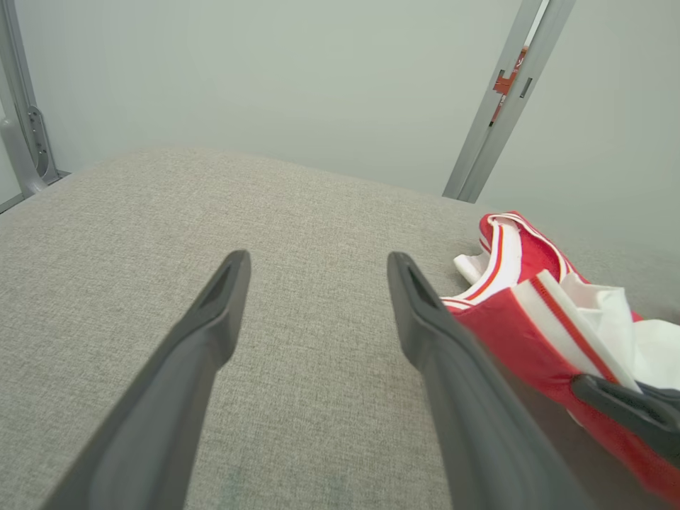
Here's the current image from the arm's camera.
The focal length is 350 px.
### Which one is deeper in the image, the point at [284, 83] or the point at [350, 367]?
point at [284, 83]

